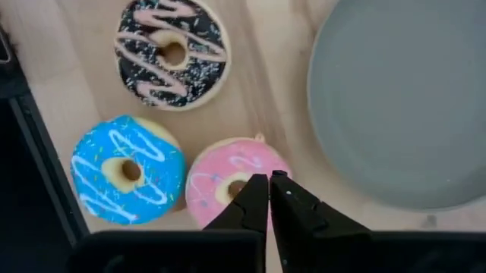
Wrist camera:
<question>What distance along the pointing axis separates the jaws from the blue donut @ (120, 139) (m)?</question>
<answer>0.067m</answer>
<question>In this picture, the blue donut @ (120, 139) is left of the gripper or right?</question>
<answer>left</answer>
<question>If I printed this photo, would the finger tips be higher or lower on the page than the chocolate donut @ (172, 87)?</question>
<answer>lower</answer>
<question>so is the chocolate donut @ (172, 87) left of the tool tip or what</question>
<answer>yes</answer>
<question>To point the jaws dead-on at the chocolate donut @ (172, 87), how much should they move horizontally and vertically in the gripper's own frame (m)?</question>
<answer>left: 0.060m / up: 0.029m</answer>
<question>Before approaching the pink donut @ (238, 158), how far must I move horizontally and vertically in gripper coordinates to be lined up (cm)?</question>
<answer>left: 1.5cm / down: 2.3cm</answer>
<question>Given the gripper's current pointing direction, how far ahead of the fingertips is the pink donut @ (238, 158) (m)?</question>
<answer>0.071m</answer>
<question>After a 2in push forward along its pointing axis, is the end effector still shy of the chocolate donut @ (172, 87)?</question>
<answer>yes</answer>
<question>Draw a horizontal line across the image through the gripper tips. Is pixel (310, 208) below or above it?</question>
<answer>below</answer>
